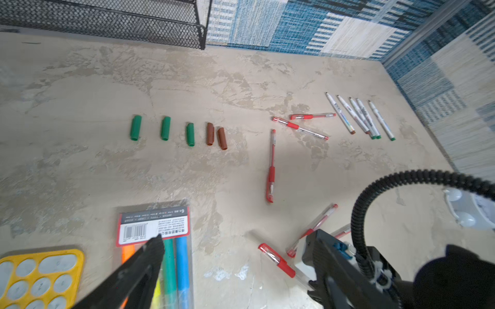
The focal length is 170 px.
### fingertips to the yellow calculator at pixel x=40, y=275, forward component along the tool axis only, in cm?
5.2 cm

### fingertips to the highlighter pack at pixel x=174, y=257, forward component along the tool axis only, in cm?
8.8 cm

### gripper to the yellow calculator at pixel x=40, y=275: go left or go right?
left

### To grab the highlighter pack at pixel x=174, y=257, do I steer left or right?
left

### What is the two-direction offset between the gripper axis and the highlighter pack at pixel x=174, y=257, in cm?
left: 8.9 cm; down: 14.3 cm

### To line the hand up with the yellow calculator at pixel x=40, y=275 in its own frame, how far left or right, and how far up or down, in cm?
left: 22.4 cm; down: 11.9 cm

